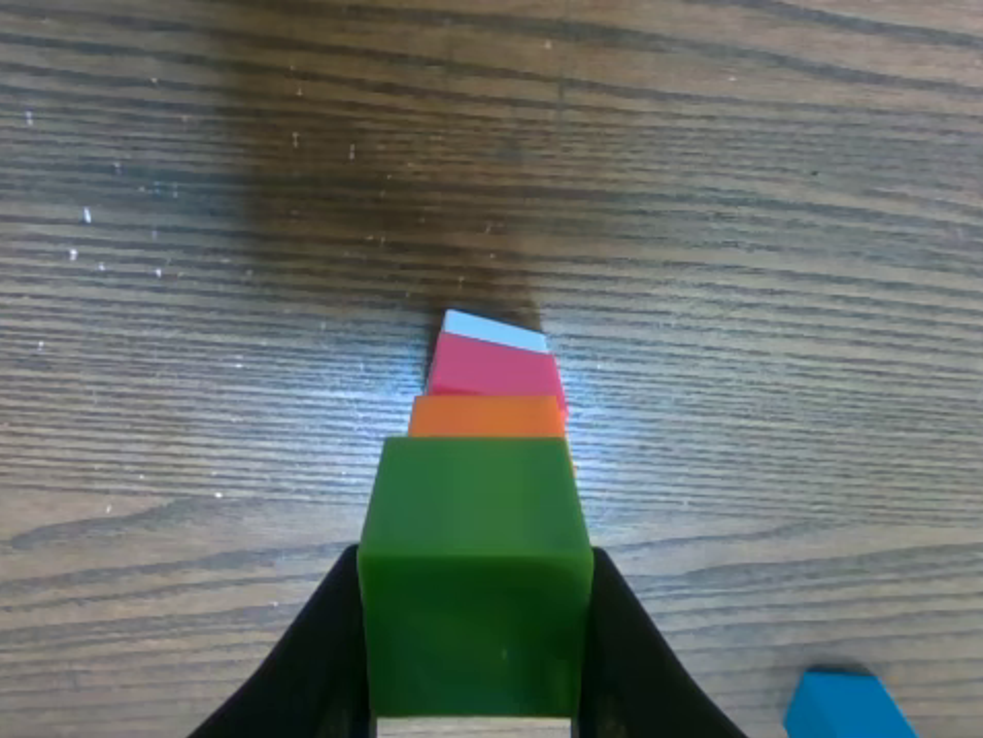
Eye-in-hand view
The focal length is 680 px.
Operator: Gripper-to-pale cube at <493, 330> alignment offset, please. I need it in metres. Number only. Use signs: + is right and up.
Robot: (0.004, 0.006)
Operator: find the forward offset of the blue cube at <845, 708> from the fingertips along the approach axis
I need it in metres. Number only.
Robot: 0.064
Operator: Given the gripper's current pointing direction, how far ahead of the fingertips is the pale cube at <493, 330>? I need it in metres. Number only.
Robot: 0.077
Operator: How much more must the gripper move forward for its fingers to be level with the orange cube at <489, 417>? I need it in metres. Number only.
Robot: 0.026
Operator: In 3D, how far are the fingertips from the green cube at <475, 524>? I need it in metres. Number only.
Robot: 0.019
